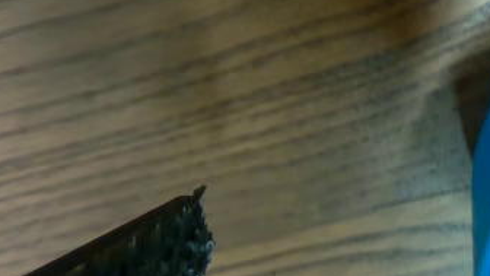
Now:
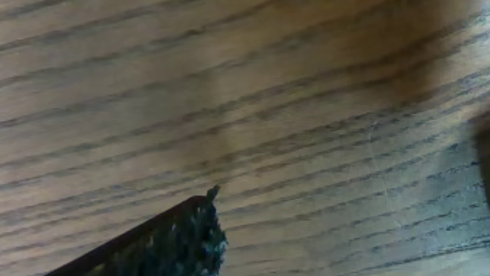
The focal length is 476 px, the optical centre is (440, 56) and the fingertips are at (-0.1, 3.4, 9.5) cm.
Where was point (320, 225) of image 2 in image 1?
[310, 170]
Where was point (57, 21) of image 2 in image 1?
out of view
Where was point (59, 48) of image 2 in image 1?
out of view
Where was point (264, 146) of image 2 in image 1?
[258, 93]
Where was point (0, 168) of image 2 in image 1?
[8, 115]
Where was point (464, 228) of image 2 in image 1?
[445, 172]
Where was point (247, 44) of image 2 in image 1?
out of view
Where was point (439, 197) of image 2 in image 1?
[422, 142]
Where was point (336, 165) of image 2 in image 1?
[325, 111]
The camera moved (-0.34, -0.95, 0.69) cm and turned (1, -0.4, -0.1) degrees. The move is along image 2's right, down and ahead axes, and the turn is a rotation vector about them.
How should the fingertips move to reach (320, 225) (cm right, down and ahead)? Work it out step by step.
In image 1: (310, 170)
Lens distortion: small
Corrected for the turn = (310, 170) rotated by (-1, 0.4, 0.1) degrees = (313, 178)
Shift in y = 178 − 225 = -47 px
Pixels from centre = 178 − 56 = 122 px
Depth = (focal length × move down − pixels from centre × move ahead) ÷ shift = (476 × (-0.95) − 122 × 0.69) ÷ (-47) = (-452.2 − 84.18) ÷ (-47) = -536.38 ÷ (-47) = 11.4 cm
Right of the camera = (x − centre x) × depth ÷ focal length = (320 − 440) × 11.4 ÷ 476 = -2.9 cm
Down from the camera = (y − centre y) × depth ÷ focal length = (225 − 56) × 11.4 ÷ 476 = 4.0 cm
From the fingertips = (right, down, depth) − fingertips = (-2.9, 4.0, 11.4) − (-0.1, 3.4, 9.5) = (-2.8, 0.6, 1.9) cm
Between the fingers? maybe
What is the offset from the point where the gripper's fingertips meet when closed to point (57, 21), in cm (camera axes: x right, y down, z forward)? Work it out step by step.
In image 1: out of view, so can't triangulate
Depth by eye ≈ 9.5 cm
Right of the camera = (x − centre x) × depth ÷ focal length = (57 − 440) × 9.5 ÷ 476 = -7.6 cm
Down from the camera = (y − centre y) × depth ÷ focal length = (21 − 56) × 9.5 ÷ 476 = -0.7 cm
From the fingertips = (right, down, depth) − fingertips = (-7.6, -0.7, 9.5) − (-0.1, 3.4, 9.5) = (-7.5, -4.1, 0.0) cm
Between the fingers? no
